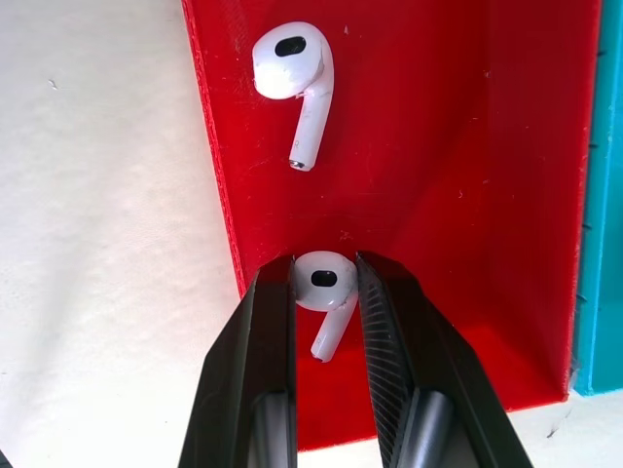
Please report the distance between the lens and point (309, 172).
=> The depth is 11.0 centimetres.
Please report the distance between the lens and the earbud @ (324, 289).
=> The depth is 9.8 centimetres.
Please report the distance between the lens and point (316, 57).
=> The depth is 8.7 centimetres.
Please report the distance between the lens and point (588, 243).
=> The depth is 10.0 centimetres.
Please report the distance between the lens and point (587, 362).
=> The depth is 11.1 centimetres.
Please report the distance between the lens and point (174, 65).
=> The depth is 10.3 centimetres.
Say the depth of point (24, 216).
=> Close to 11.4 centimetres.
If I'm looking through this camera, how far away is point (63, 433)?
=> The camera is 13.8 centimetres from point (63, 433).
